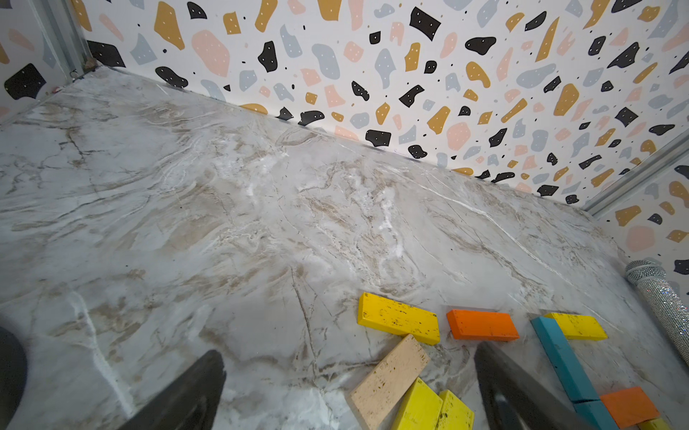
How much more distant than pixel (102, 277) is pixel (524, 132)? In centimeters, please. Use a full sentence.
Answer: The distance from the camera to pixel (524, 132) exceeds that to pixel (102, 277) by 31.3 centimetres.
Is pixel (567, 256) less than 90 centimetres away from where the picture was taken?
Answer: yes
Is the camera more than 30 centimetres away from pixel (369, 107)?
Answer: yes
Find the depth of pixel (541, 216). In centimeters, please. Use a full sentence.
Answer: Pixel (541, 216) sits 54.2 centimetres from the camera.
